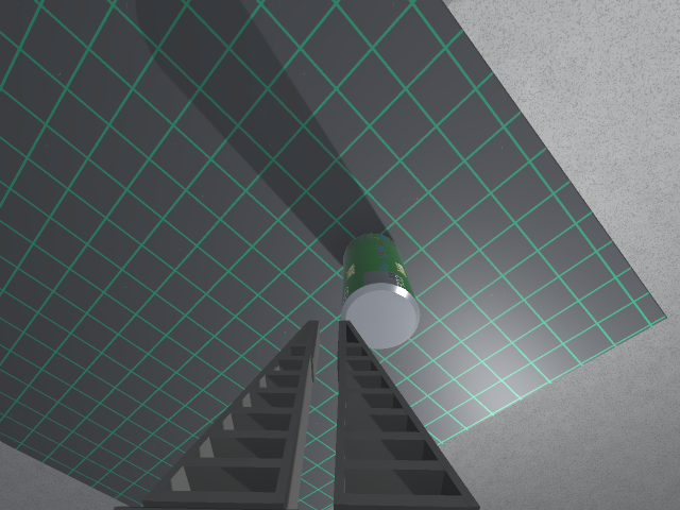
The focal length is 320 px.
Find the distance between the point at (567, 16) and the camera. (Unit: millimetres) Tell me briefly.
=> I'd say 822 mm.
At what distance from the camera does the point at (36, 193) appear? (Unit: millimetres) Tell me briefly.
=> It's about 355 mm away.
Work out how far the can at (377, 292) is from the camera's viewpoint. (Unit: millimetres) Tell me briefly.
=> Maybe 254 mm.
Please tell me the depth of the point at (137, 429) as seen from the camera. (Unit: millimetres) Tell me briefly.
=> It's roughly 510 mm from the lens.
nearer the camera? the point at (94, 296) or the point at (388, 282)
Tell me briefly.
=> It's the point at (388, 282).
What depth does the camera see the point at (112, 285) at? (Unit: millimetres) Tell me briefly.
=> It's roughly 401 mm from the lens.
